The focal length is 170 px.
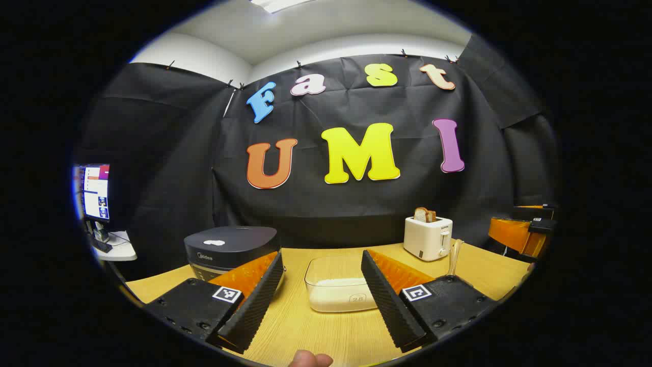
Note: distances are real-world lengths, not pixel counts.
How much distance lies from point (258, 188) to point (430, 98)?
3.271 ft

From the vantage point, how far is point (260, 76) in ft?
3.060

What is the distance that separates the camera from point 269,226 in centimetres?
71.7

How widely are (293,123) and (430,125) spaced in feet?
2.187

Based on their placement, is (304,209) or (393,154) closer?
(393,154)

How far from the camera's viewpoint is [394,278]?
0.088 meters

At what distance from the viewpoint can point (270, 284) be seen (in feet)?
0.312

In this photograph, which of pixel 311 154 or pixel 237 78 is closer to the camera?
pixel 311 154

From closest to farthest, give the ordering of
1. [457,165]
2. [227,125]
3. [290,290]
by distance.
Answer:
[290,290]
[457,165]
[227,125]

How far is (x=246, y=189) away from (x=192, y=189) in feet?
1.139

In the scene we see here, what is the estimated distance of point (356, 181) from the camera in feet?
2.157

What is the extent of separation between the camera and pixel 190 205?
651 mm

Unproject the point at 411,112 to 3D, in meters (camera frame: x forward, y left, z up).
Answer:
(0.588, -0.386, 0.371)

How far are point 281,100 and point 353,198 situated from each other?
75.0 centimetres

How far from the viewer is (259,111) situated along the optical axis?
854 mm

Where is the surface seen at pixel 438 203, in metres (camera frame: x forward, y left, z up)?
(0.566, -0.480, -0.089)

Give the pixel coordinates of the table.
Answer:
(326, 331)

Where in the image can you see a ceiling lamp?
(277, 4)

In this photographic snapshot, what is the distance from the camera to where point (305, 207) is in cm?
69.0
